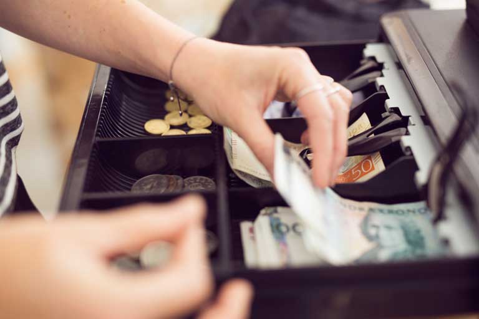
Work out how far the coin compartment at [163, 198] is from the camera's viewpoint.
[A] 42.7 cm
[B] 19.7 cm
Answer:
A
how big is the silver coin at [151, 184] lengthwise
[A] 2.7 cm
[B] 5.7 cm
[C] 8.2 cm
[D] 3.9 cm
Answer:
A
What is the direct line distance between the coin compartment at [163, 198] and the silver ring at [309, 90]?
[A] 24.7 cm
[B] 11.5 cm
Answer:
B
